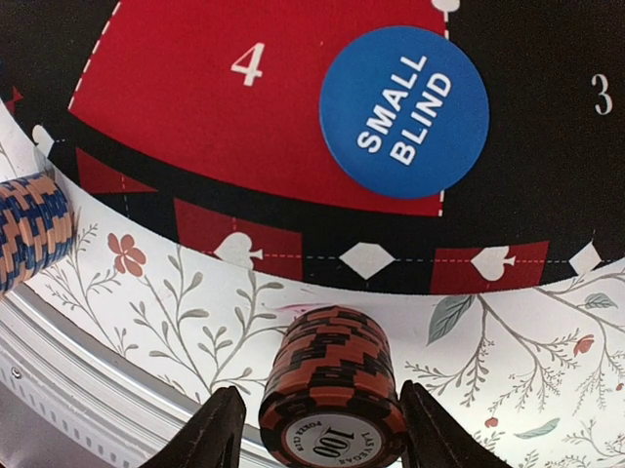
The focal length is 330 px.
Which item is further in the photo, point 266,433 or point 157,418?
point 157,418

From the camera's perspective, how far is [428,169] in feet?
0.287

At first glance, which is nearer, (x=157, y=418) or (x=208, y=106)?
(x=208, y=106)

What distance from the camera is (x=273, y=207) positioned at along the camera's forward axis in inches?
3.91

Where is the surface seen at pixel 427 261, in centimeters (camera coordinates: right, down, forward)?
(3.5, 0.9, 10.0)

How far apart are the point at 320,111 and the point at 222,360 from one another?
10.1 centimetres

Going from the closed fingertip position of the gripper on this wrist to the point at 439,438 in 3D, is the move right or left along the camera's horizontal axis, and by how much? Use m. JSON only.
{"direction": "right", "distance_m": 0.027}

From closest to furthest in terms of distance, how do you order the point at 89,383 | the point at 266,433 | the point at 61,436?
the point at 266,433
the point at 89,383
the point at 61,436

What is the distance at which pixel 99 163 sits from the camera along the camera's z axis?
0.100 m

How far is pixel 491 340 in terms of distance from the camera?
111 mm

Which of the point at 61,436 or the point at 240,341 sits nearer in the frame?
the point at 240,341

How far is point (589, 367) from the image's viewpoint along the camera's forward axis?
112 mm

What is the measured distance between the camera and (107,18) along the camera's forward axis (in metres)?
0.083

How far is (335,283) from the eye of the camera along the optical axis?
106 mm

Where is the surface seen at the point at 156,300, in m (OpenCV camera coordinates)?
(-0.062, 0.027, 0.119)

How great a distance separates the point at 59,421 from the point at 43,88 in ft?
0.746

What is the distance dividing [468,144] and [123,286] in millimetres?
134

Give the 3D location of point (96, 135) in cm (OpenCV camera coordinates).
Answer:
(-7.7, -3.4, 9.7)

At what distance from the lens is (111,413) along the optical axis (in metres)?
0.152

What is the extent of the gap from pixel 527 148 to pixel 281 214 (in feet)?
0.259

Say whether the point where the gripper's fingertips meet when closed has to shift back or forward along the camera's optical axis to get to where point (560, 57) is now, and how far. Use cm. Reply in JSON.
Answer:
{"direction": "back", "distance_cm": 1.9}

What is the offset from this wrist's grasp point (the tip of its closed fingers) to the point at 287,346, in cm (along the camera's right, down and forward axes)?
(-1.0, -1.7, 0.5)

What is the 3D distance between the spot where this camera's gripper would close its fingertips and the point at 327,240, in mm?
50

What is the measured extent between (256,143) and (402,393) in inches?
3.41

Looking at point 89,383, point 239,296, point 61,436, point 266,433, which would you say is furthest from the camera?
point 61,436

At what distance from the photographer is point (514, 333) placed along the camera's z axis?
0.109 metres

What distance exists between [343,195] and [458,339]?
70 mm
